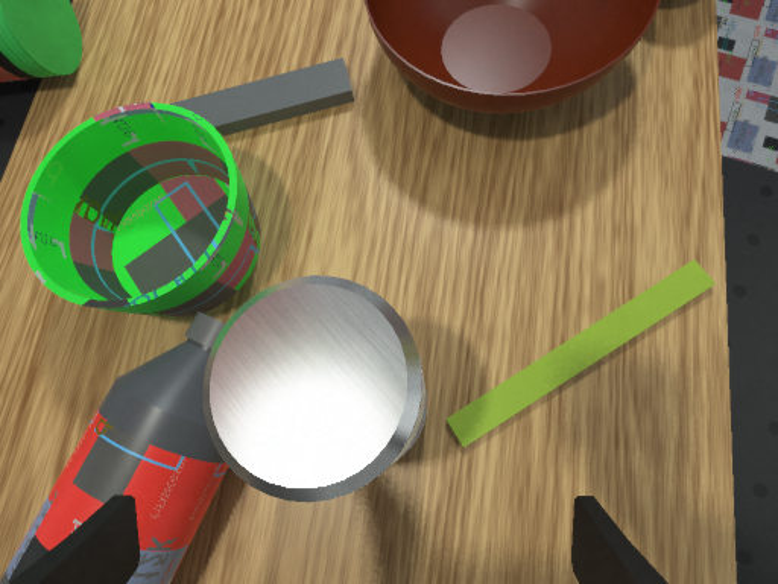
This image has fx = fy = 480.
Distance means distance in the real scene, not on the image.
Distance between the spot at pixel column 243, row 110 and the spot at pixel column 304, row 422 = 233 millimetres
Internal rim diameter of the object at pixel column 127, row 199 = 102 millimetres
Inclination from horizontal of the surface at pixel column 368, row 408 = 0°
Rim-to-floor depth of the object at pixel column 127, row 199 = 53 millimetres
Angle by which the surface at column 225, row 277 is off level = 81°
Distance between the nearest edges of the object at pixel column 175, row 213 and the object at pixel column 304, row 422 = 56 millimetres
